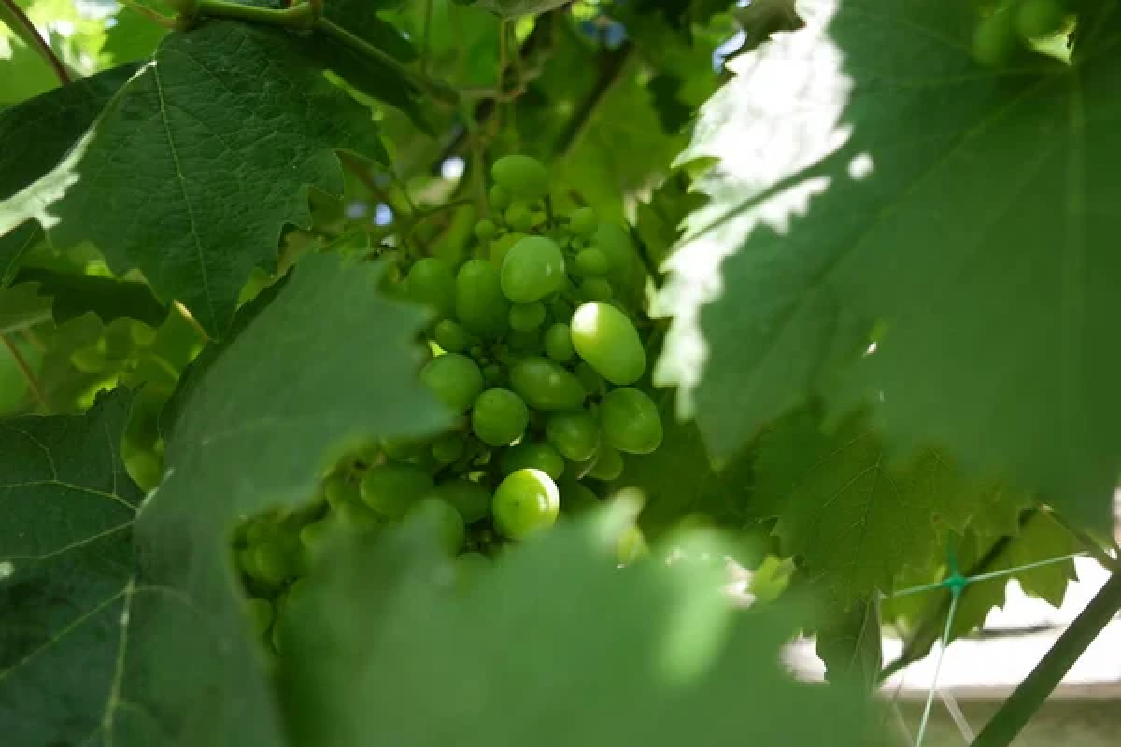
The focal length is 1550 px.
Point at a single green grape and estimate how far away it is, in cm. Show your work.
Pixel: (608, 342)
Edges: (580, 307), (638, 380)
Size in pixels = sqrt((638 - 580)**2 + (380 - 307)**2) = 93 px
Physical size ~ 2.3 cm
Depth = focal length * physical size / size in pixels = 1550 * 2.3 / 93 = 38.3 cm
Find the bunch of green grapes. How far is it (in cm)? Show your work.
Pixel: (501, 398)
Edges: (277, 645), (617, 249)
Size in pixels = sqrt((617 - 277)**2 + (645 - 249)**2) = 522 px
Physical size ~ 13.2 cm
Depth = focal length * physical size / size in pixels = 1550 * 13.2 / 522 = 39.2 cm
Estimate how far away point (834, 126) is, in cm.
34.8
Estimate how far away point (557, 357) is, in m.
0.394
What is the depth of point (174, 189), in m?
0.397
